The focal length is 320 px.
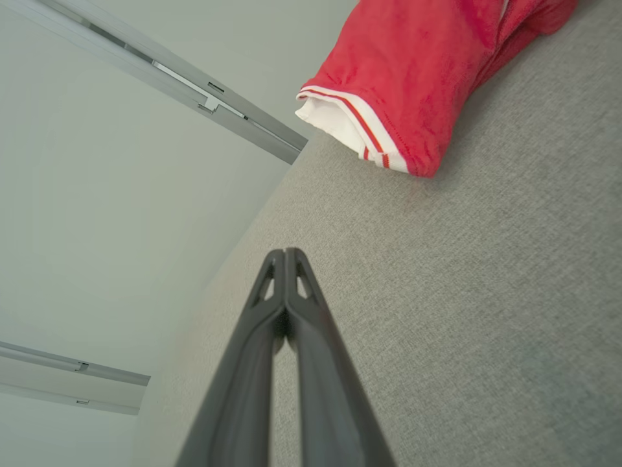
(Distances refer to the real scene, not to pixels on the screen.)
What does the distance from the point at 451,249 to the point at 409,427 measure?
0.302 ft

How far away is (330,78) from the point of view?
0.247 m

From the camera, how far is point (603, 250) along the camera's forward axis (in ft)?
0.428

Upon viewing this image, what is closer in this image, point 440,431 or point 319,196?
point 440,431

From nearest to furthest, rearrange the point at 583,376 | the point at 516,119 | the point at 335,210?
the point at 583,376 → the point at 516,119 → the point at 335,210

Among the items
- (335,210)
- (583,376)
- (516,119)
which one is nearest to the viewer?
(583,376)

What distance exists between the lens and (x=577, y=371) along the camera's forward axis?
0.412ft

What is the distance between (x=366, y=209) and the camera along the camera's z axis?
240mm

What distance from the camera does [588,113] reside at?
0.484ft

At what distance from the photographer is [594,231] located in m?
0.134

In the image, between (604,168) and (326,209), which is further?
(326,209)

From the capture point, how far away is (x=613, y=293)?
4.91 inches

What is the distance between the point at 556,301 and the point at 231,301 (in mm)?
320

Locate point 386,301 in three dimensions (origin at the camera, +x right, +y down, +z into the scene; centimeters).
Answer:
(4.4, 4.0, 19.7)

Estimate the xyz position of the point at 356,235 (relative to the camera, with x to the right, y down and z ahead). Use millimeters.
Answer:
(32, 1, 237)

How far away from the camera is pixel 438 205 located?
191 mm

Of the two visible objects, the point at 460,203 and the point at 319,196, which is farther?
the point at 319,196

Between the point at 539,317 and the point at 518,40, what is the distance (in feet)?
0.487

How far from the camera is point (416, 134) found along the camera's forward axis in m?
0.179

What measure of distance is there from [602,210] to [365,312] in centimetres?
12.3

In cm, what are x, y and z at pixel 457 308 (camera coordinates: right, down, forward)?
(7.0, 3.6, 16.4)

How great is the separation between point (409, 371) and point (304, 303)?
120 mm

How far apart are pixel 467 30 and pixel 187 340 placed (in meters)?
0.493
